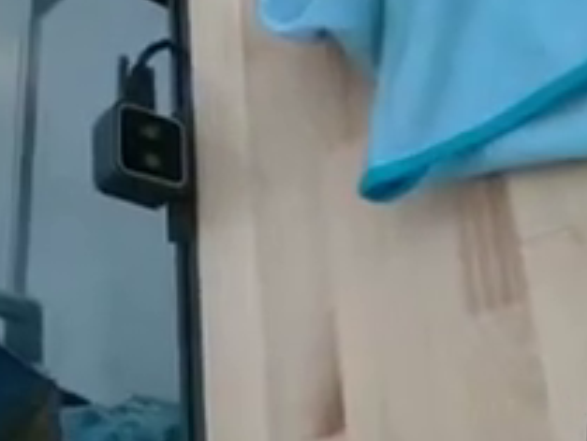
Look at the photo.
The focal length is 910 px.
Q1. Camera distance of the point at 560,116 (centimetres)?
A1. I'd say 33.5 cm.

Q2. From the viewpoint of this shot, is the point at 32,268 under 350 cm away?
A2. Yes.

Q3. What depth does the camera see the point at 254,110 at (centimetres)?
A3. Roughly 48.8 cm from the viewpoint.

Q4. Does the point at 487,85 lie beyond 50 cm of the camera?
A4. No.

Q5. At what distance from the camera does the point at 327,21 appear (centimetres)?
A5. I'd say 38.6 cm.

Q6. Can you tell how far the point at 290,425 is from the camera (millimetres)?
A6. 410 mm, roughly.

